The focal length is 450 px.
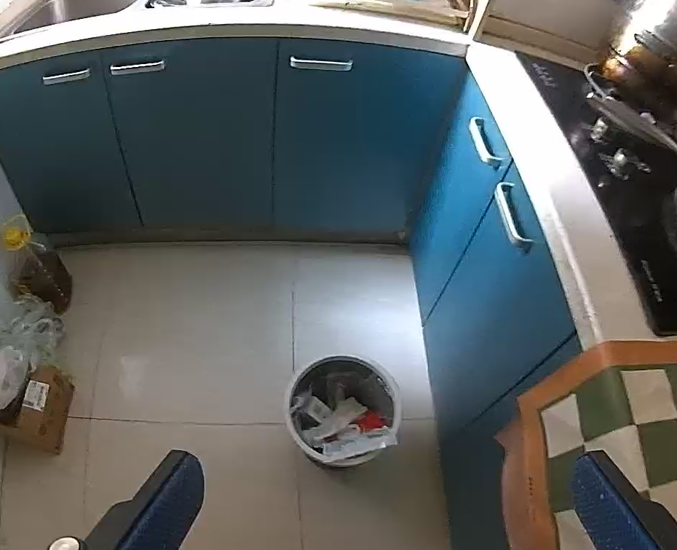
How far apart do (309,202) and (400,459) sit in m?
0.761

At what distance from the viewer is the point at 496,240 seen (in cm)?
76.3

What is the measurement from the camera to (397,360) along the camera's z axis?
1.265 m

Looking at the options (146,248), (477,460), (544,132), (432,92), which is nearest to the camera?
(544,132)

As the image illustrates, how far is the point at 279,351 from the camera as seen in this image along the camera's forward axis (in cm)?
125.1

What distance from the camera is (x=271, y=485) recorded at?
1.027 meters

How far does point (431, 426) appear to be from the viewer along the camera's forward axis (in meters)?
1.155

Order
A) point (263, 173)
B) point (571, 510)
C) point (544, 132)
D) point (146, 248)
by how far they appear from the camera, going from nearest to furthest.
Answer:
point (571, 510) → point (544, 132) → point (263, 173) → point (146, 248)

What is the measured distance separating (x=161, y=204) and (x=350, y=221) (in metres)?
0.575

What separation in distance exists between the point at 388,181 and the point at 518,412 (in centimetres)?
76.1

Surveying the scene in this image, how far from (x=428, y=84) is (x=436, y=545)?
44.75 inches

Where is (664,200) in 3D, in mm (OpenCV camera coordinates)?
(566, -149, 621)

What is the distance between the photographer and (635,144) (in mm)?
723

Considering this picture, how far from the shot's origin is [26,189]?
1.096 metres

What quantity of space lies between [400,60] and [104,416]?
46.27 inches

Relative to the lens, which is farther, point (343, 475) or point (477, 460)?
point (343, 475)

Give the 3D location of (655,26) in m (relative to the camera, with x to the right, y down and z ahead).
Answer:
(0.566, -0.491, 0.575)

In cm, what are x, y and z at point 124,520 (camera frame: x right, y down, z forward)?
(-4.8, 5.1, 7.8)

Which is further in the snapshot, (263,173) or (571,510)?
(263,173)

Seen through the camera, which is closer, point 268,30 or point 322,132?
point 268,30

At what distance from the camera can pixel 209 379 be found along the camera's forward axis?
118.0 cm

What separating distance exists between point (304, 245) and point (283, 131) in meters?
0.493

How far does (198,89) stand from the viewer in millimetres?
932
